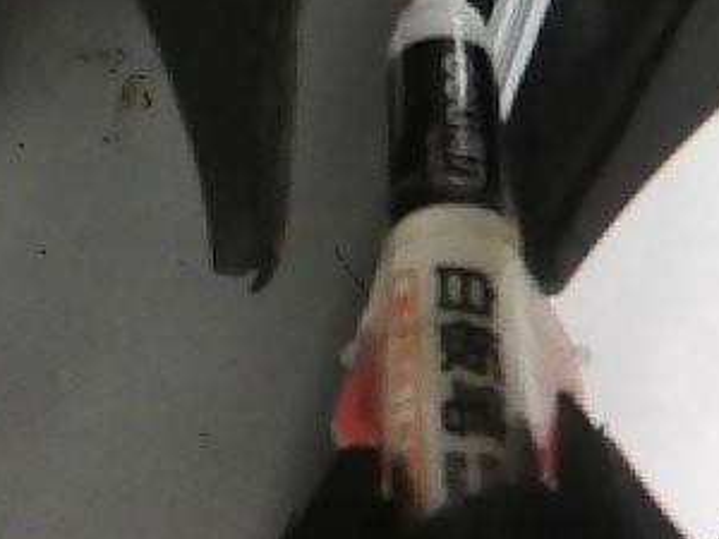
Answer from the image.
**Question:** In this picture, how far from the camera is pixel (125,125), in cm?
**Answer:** Approximately 110.7 cm.

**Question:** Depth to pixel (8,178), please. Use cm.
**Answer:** Depth: 106.9 cm.

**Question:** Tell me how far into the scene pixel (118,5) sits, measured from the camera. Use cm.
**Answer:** It's 111.2 cm away.

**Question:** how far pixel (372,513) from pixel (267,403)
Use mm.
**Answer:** Around 1033 mm, point to point.

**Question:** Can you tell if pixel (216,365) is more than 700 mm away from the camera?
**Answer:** yes

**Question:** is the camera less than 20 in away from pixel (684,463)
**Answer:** yes

